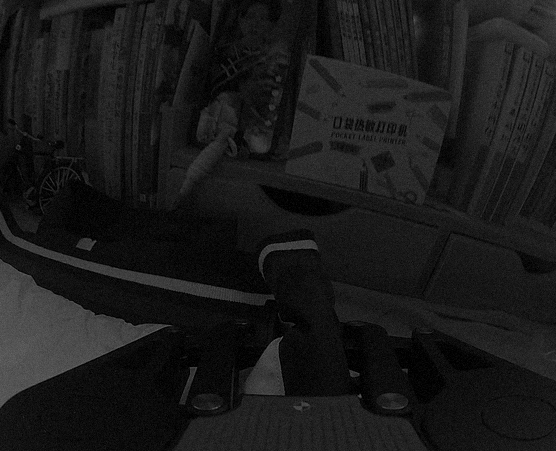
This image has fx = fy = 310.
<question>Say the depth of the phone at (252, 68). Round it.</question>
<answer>24 cm</answer>
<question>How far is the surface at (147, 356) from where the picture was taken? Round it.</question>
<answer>8 cm</answer>
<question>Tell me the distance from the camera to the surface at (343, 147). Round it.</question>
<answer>22 cm</answer>
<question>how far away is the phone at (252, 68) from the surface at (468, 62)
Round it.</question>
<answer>20 cm</answer>
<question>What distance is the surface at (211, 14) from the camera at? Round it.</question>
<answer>24 cm</answer>
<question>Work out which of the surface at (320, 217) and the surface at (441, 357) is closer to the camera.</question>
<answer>the surface at (441, 357)</answer>
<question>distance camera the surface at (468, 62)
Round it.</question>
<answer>22 cm</answer>
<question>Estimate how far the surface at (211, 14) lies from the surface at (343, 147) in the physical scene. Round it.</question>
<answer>18 cm</answer>
